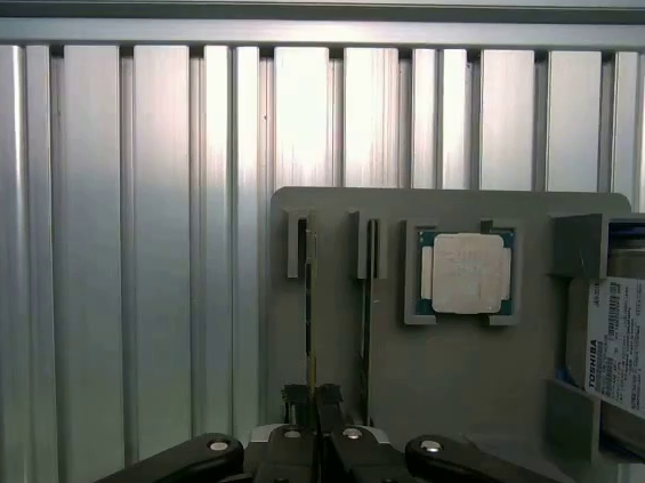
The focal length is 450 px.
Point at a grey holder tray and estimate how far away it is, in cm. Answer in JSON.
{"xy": [440, 372], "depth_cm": 25.5}
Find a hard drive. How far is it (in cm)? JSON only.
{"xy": [613, 339], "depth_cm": 21.5}
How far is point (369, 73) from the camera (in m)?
0.257
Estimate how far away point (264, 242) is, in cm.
25.9
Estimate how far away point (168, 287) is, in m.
0.258
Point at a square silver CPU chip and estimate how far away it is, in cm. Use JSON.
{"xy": [468, 274], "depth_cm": 24.1}
